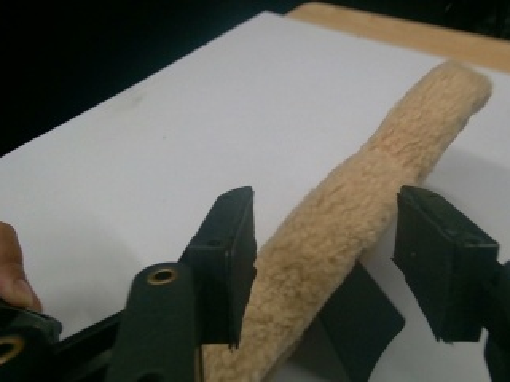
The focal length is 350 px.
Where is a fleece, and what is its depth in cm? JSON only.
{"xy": [335, 225], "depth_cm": 12.7}
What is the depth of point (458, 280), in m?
0.07
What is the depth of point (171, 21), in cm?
56.8
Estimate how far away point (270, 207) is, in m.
0.29
